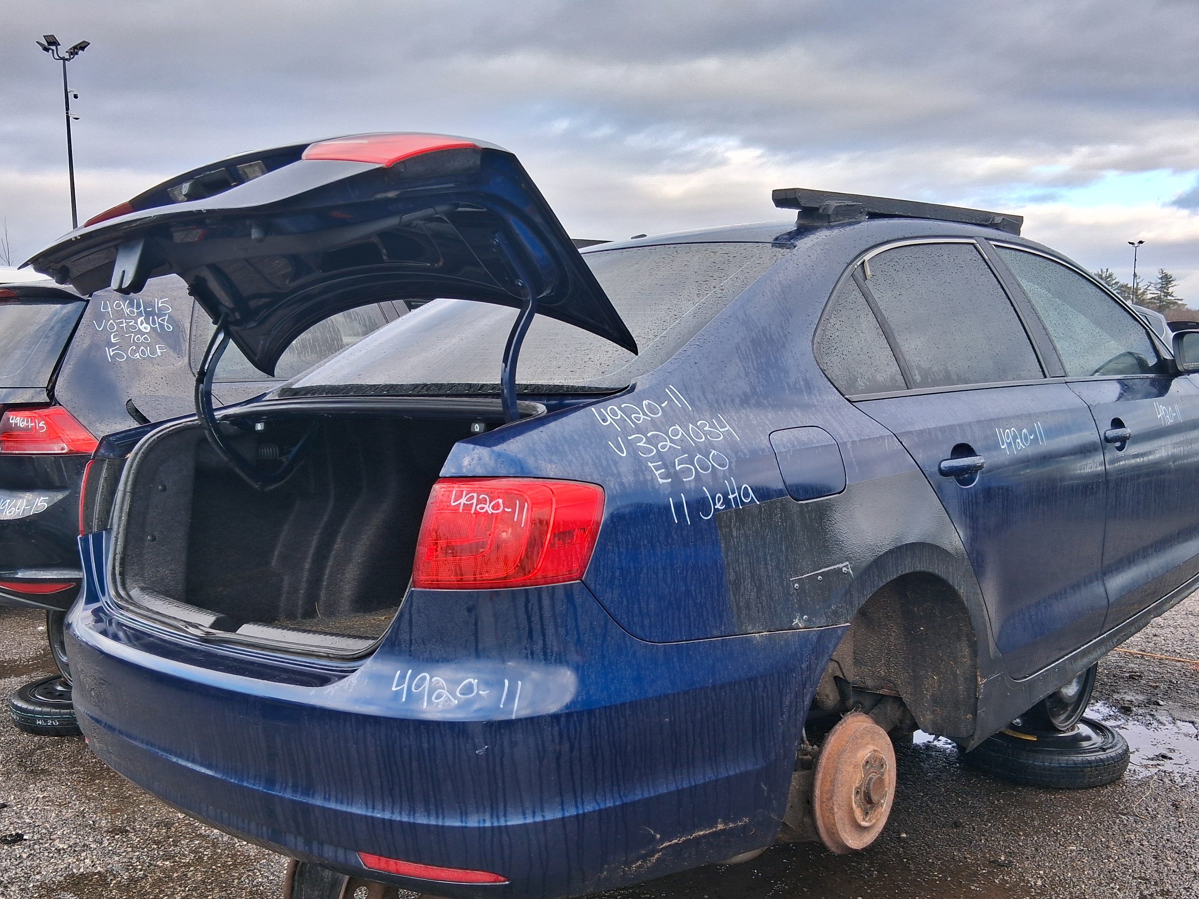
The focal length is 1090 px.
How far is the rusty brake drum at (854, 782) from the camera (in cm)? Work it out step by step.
Endpoints: (854, 712), (854, 851)
Physical span ~ 29.1 cm
Span in the image = 851 - 712 = 139 px
Distance = focal length * physical span / span in the image = 1090 * 29.1 / 139 = 228.2 cm
